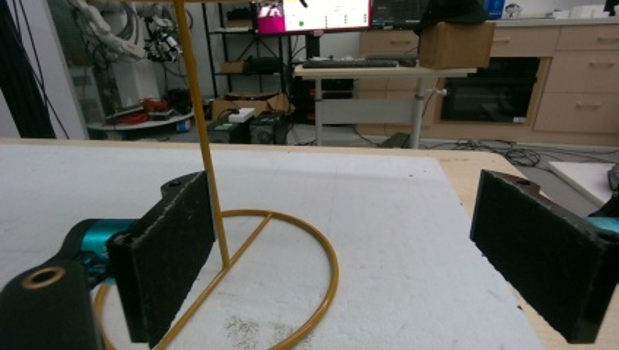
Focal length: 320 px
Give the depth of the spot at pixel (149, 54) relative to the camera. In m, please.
Somewhere near 2.603 m.

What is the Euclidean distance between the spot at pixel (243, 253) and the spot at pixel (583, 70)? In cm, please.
About 278.7 cm, straight-line.

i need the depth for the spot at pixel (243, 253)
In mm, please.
Roughly 244 mm from the viewpoint.

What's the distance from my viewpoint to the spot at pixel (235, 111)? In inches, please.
About 71.4 in from the camera.

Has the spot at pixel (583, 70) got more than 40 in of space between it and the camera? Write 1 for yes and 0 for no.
1

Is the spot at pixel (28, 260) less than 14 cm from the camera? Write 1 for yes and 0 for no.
0

